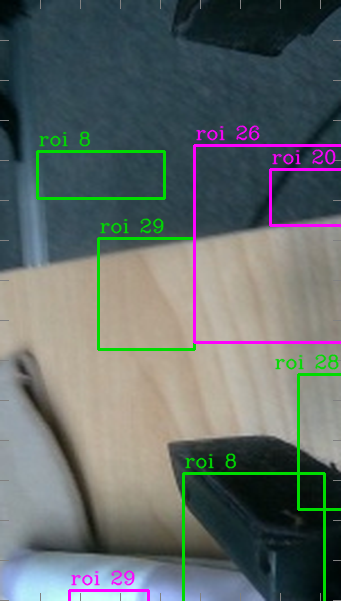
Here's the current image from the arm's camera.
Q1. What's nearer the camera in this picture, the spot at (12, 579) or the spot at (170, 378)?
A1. spot at (170, 378)

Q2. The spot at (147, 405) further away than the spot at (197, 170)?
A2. Nope

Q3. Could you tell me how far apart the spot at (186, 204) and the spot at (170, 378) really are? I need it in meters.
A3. 0.802

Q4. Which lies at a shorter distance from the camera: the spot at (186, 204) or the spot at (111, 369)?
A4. spot at (111, 369)

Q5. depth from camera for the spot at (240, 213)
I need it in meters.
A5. 0.858

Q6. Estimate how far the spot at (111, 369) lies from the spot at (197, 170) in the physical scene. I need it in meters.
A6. 0.781

